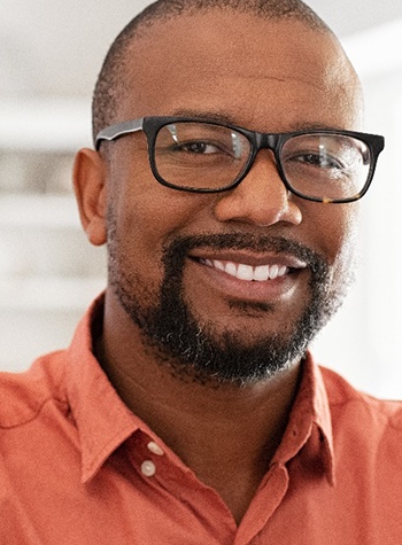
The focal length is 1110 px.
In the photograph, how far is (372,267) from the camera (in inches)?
130

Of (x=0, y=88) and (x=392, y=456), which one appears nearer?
(x=392, y=456)

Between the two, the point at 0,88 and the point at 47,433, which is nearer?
the point at 47,433

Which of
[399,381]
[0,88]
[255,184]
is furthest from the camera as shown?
[0,88]

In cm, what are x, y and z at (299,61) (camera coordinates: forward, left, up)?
(131, -12, 25)

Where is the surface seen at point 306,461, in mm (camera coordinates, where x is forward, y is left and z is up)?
(1337, -127, -229)

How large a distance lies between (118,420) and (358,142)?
1.43ft

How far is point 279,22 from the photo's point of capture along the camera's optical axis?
1.33m

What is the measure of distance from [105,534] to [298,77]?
1.85ft

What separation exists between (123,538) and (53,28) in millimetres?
3094

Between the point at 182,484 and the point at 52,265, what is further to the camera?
the point at 52,265

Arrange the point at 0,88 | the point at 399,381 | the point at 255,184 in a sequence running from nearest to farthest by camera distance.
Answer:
the point at 255,184 < the point at 399,381 < the point at 0,88

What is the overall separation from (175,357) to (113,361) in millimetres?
130

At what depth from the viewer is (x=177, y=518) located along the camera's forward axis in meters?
1.23

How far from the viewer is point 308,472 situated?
1.33 m

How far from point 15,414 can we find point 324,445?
1.20 feet

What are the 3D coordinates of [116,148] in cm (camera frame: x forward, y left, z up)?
(136, 10, 15)

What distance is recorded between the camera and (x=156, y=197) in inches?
50.1

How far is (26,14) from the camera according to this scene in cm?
401

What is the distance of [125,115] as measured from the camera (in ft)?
4.46

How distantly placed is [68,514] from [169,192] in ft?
1.23

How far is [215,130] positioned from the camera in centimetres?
125

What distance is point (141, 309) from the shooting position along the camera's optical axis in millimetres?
1299
